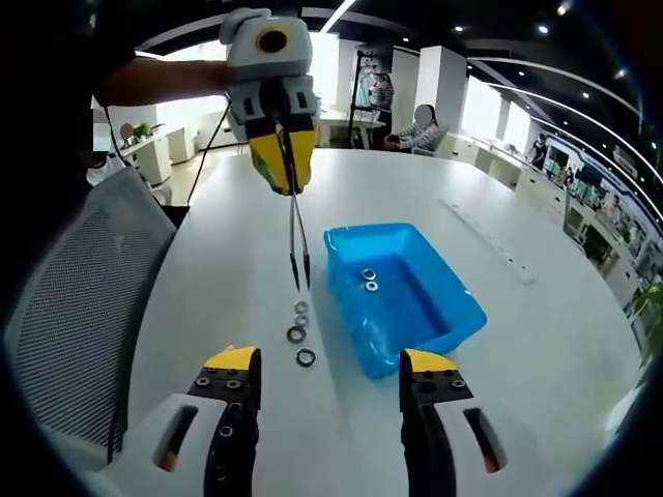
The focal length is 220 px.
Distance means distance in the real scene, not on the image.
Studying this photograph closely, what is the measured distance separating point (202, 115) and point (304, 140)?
4604 mm

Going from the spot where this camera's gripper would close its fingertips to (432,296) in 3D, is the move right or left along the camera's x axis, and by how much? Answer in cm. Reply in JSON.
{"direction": "right", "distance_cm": 11.3}

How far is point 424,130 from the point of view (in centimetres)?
190.4

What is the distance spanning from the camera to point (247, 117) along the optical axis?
0.14 meters

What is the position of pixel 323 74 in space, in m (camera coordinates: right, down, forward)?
(-0.162, -3.120, 2.876)

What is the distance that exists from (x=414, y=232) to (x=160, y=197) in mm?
1130

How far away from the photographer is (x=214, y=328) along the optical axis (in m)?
0.20

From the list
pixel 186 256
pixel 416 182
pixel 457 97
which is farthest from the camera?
pixel 457 97

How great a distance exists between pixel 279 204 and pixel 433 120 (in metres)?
2.25

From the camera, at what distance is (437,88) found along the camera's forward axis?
9.201 feet

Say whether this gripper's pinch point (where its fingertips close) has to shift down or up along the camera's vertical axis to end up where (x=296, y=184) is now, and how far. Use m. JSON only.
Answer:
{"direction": "up", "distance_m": 0.107}

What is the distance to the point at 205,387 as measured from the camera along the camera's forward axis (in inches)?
2.49

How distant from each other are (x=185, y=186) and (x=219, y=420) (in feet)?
9.88

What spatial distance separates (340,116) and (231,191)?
87.38 inches

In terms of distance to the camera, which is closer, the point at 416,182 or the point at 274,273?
the point at 274,273

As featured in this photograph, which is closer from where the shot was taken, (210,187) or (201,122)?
(210,187)

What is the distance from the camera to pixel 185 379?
146mm

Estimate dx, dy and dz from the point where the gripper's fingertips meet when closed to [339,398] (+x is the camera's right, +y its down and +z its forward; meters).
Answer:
(0.001, 0.061, 0.030)

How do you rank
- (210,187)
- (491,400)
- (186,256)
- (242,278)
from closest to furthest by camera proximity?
(491,400) → (242,278) → (186,256) → (210,187)

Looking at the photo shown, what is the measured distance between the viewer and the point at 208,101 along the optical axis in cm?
291.4

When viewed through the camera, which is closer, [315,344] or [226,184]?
[315,344]

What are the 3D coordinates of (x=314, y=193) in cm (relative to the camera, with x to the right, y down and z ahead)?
(-4.0, -12.7, 45.3)

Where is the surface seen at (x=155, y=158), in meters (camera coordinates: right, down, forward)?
(-2.537, -1.348, 2.149)

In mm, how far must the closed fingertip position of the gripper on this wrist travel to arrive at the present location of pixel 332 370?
68

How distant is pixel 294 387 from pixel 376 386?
0.235ft

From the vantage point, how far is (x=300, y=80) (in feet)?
0.52

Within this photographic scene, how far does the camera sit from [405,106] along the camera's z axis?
11.231 ft
